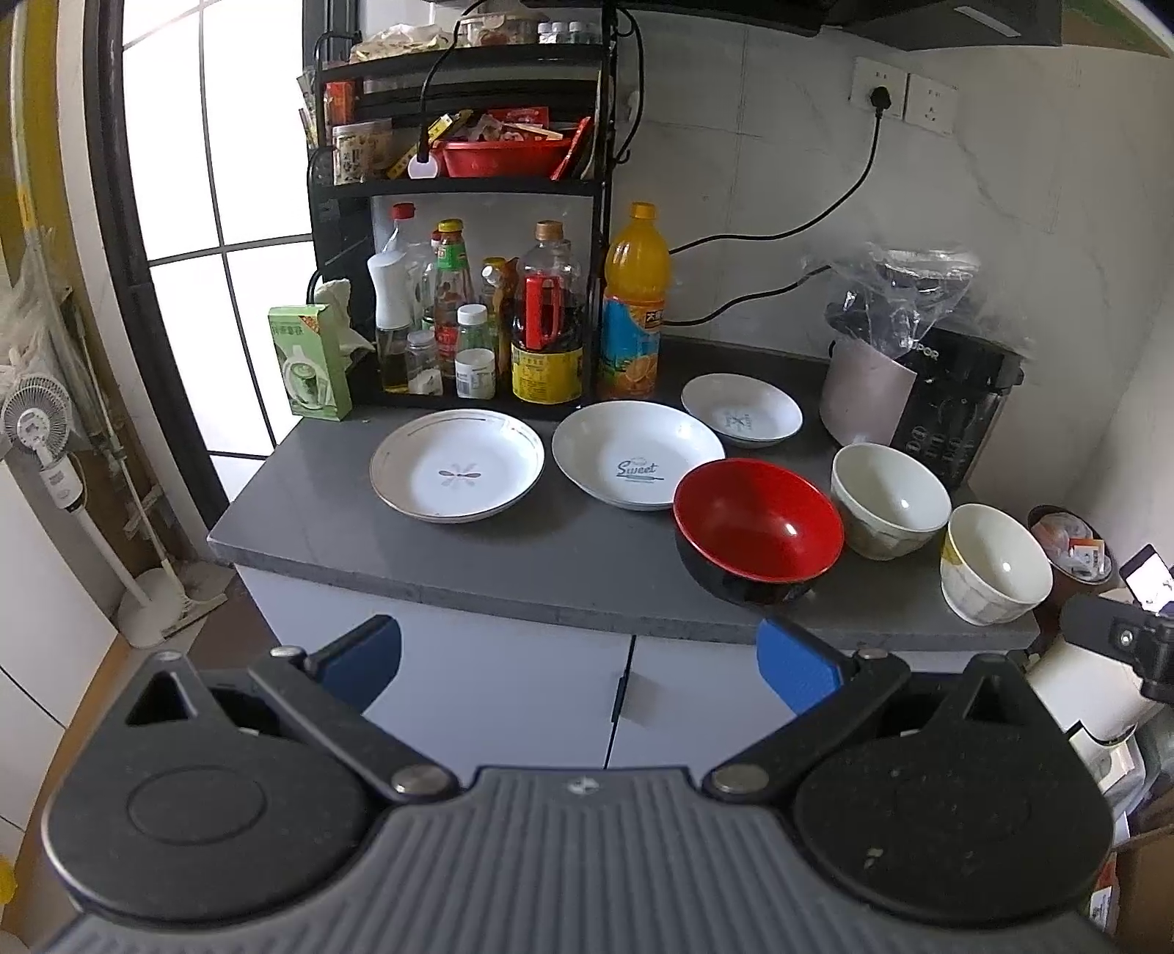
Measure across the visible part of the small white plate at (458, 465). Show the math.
Real size ≈ 20.0 cm
Edge pixels: (370, 465), (542, 465)
Apparent size = 542 - 370 = 172 px
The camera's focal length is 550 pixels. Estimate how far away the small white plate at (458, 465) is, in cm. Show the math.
Distance from the camera = focal length * real size / apparent size = 550 * 20.0 / 172 = 64.0 cm
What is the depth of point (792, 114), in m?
0.593
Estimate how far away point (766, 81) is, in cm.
56.9
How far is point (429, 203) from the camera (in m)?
0.727
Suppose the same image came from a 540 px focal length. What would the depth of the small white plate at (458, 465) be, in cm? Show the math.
Distance from the camera = focal length * real size / apparent size = 540 * 20.0 / 172 = 62.8 cm
